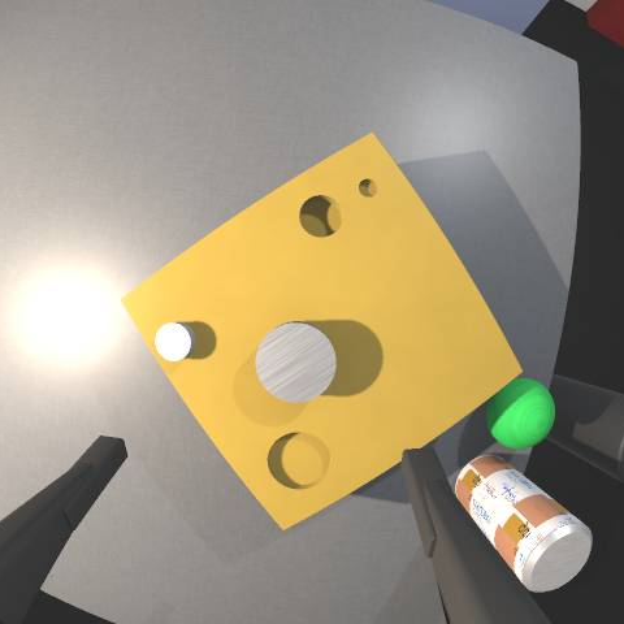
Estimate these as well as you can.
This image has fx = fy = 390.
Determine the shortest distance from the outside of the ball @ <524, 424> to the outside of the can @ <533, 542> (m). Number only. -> 0.016
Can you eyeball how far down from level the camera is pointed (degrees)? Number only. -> 89
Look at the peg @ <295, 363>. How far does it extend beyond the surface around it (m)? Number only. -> 0.019
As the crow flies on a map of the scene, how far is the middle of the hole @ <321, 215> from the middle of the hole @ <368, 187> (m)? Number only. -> 0.033
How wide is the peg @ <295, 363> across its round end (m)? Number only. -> 0.042
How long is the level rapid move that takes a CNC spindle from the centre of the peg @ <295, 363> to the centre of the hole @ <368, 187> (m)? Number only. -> 0.107
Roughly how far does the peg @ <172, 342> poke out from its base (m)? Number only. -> 0.010
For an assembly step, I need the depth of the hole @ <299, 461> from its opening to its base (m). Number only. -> 0.006
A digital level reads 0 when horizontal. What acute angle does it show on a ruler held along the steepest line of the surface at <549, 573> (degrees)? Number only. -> 0
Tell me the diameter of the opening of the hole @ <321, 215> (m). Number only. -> 0.025
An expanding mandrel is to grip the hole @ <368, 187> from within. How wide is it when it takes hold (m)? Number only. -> 0.011
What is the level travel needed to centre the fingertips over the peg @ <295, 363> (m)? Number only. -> 0.017
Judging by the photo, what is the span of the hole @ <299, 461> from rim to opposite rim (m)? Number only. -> 0.038
